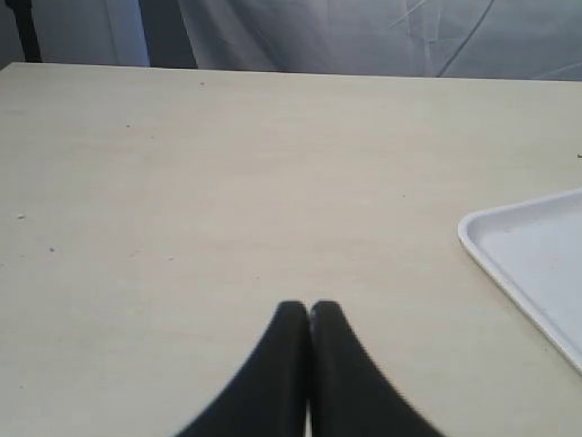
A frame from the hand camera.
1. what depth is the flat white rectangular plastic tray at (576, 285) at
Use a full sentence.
The distance between the lens and the flat white rectangular plastic tray at (576, 285) is 364 mm.
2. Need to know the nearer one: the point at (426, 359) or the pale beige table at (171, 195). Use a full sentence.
From the camera's viewpoint, the closer of the point at (426, 359) and the pale beige table at (171, 195) is the point at (426, 359).
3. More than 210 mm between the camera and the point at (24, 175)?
yes
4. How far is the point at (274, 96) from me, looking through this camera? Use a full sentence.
Relative to the camera, the point at (274, 96) sits at a depth of 611 mm.
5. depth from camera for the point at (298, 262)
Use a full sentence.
Measured from the camera, the point at (298, 262) is 387 mm away.
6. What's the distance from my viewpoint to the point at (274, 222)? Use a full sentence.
The point at (274, 222) appears at a camera distance of 425 mm.
